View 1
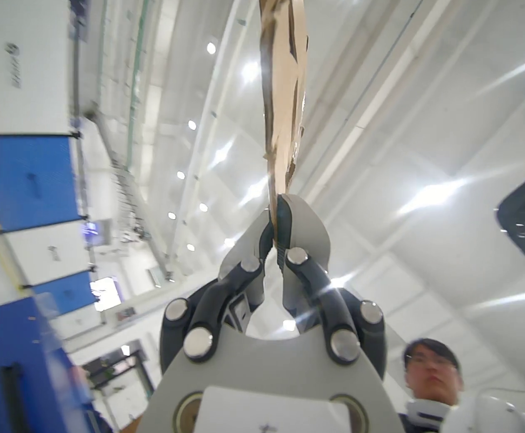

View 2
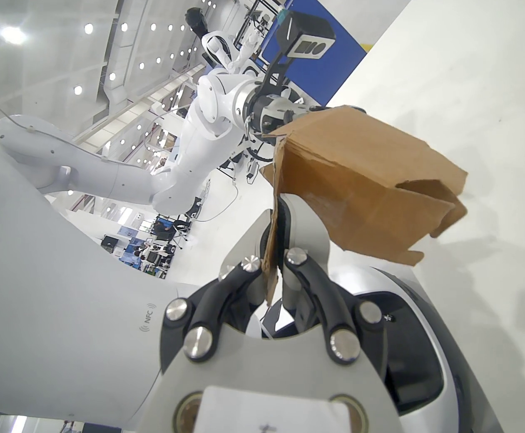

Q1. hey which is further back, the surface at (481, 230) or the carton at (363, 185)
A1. surface at (481, 230)

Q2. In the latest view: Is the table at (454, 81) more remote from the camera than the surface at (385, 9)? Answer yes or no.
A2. No

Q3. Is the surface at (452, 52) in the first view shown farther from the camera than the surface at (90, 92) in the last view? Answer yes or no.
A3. No

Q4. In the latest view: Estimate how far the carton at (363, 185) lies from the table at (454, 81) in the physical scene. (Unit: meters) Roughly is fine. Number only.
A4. 0.4

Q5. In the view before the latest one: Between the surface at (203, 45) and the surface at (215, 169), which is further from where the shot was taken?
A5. surface at (215, 169)

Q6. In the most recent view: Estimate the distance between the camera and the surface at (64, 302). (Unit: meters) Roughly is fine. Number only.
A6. 0.2

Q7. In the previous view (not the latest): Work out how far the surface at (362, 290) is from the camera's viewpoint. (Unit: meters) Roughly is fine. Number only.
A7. 4.5

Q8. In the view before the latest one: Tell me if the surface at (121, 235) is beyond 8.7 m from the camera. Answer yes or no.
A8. No

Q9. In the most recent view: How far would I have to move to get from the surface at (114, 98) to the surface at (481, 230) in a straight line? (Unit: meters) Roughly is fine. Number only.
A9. 6.4

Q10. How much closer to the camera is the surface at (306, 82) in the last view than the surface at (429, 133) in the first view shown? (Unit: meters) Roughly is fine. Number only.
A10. 2.3

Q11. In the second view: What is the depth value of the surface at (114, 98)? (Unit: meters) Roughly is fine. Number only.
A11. 4.5

